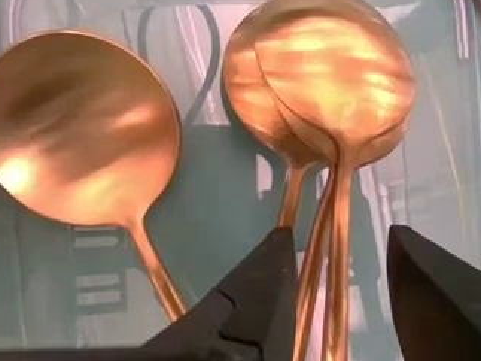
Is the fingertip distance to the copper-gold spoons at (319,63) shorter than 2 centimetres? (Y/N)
N
